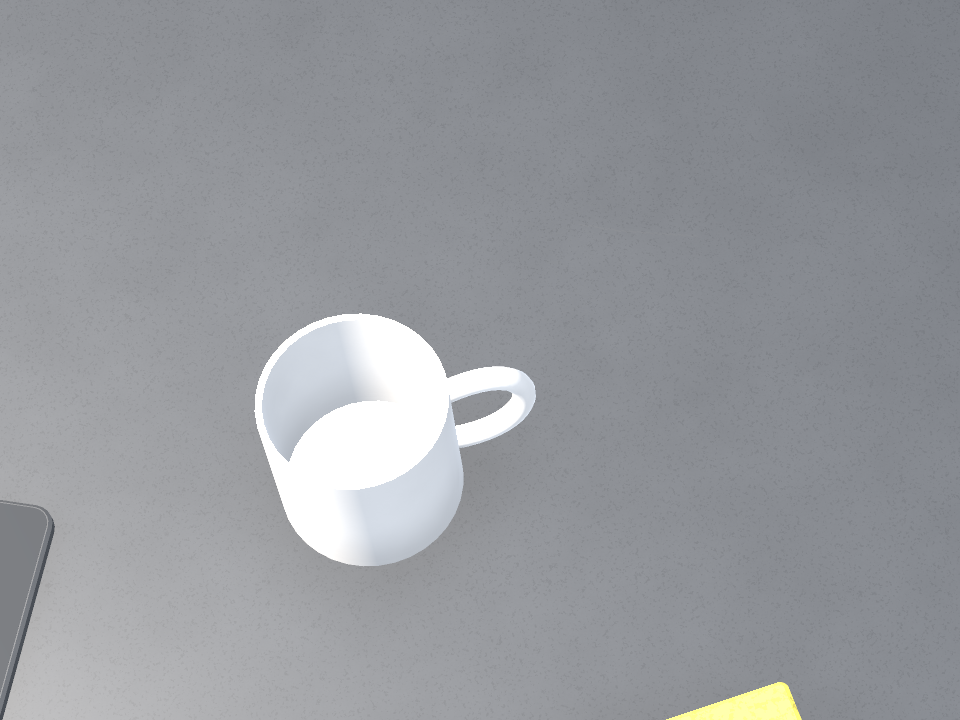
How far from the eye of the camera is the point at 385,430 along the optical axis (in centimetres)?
119.8

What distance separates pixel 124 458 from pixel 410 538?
14.0 cm

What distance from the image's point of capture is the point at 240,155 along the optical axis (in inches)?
50.03

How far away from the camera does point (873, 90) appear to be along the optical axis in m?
1.26

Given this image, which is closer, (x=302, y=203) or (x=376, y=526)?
(x=376, y=526)

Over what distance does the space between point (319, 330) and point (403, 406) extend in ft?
0.27

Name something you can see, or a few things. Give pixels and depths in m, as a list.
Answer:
- mug (367, 429): 1.199 m

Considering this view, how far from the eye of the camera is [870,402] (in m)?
1.19

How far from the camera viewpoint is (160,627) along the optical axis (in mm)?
1168

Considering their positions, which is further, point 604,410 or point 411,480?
point 604,410

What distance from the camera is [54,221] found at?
126.2 cm

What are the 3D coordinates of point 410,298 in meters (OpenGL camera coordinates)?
(-0.032, 0.028, -1.231)

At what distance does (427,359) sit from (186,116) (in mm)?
222

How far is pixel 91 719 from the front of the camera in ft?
3.78

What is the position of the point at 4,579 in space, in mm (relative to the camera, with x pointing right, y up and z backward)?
(-206, -95, -1174)

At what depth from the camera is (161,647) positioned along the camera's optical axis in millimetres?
1164

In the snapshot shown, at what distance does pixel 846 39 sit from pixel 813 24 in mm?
17
